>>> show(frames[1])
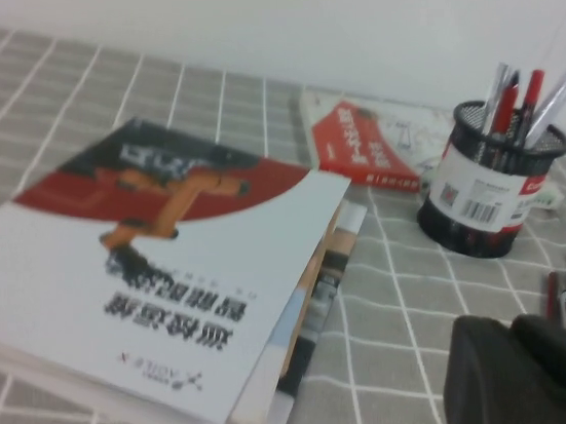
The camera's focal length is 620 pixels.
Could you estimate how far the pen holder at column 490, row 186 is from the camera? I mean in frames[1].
roughly 49.4 cm
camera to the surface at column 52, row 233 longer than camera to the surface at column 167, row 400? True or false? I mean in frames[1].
true
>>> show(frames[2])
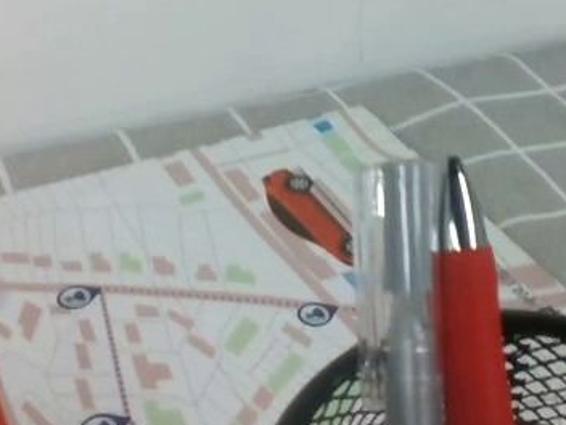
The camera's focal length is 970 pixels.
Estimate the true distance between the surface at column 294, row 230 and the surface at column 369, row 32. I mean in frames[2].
roughly 13.1 cm
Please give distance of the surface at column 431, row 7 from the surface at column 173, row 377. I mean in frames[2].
roughly 23.5 cm
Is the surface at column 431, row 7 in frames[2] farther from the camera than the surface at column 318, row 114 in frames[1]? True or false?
false
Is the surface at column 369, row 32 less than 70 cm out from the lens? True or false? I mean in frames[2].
true
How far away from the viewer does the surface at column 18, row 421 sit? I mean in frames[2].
roughly 28.3 cm
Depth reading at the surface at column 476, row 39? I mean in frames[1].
roughly 75.3 cm
